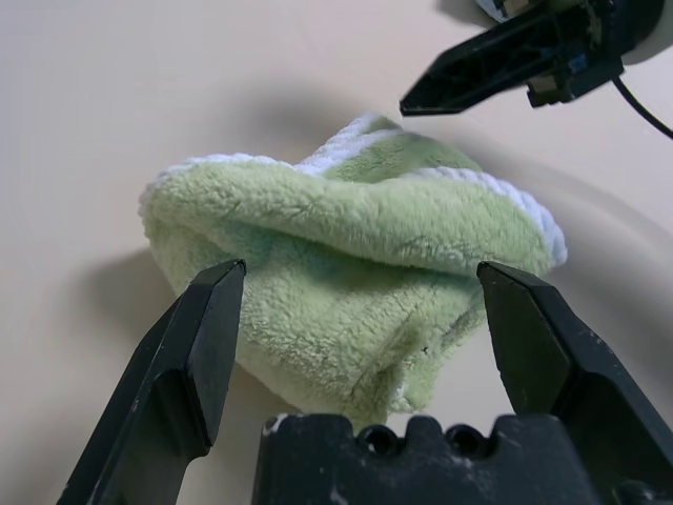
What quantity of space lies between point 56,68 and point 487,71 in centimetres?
26.9

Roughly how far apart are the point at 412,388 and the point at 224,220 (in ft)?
0.303

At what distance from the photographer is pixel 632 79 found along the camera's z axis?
0.403 meters

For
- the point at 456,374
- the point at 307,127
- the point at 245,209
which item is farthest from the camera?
the point at 307,127

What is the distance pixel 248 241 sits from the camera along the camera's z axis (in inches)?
6.16

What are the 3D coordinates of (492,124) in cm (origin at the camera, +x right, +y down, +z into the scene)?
(12.2, -10.0, 31.5)

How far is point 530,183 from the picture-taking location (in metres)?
0.291

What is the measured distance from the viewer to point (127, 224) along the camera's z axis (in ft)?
0.723

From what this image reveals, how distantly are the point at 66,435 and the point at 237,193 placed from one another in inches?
4.67

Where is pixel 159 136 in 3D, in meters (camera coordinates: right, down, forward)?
(-0.107, -0.074, 0.257)

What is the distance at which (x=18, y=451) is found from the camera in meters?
0.160

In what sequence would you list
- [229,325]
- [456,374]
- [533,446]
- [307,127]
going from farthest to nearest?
[307,127], [456,374], [229,325], [533,446]

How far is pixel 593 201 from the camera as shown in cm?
29.4

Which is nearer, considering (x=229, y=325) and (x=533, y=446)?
(x=533, y=446)

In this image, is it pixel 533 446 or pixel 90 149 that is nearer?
pixel 533 446

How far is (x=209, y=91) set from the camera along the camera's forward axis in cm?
28.7

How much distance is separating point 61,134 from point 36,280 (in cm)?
9.9

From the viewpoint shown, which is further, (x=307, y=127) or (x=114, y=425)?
(x=307, y=127)

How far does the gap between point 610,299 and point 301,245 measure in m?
0.204

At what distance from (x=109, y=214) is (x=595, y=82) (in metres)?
0.253

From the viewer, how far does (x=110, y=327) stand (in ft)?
0.625

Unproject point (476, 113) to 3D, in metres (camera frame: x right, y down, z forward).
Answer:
(0.110, -0.110, 0.318)

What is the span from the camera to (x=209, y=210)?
0.152 metres
